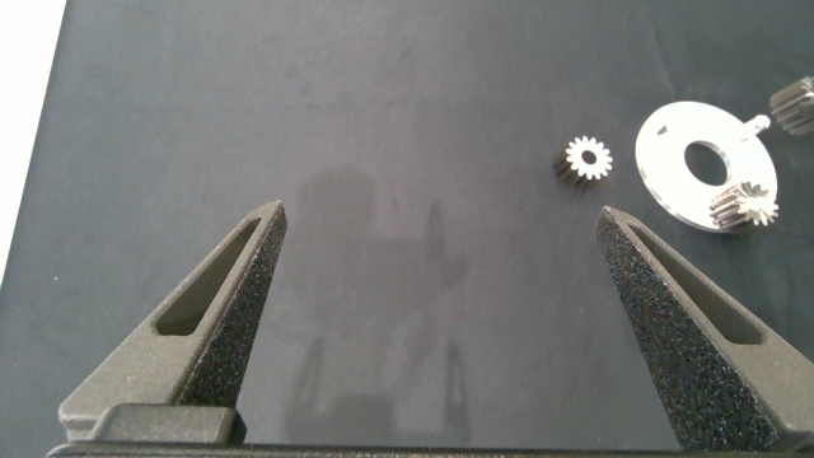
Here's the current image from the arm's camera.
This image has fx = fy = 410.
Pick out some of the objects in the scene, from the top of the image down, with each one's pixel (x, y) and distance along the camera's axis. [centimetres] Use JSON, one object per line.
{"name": "white ring plate", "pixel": [662, 141], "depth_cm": 40.4}
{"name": "small metal gear", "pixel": [585, 160], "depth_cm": 37.1}
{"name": "small metal gear", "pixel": [740, 205], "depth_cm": 35.6}

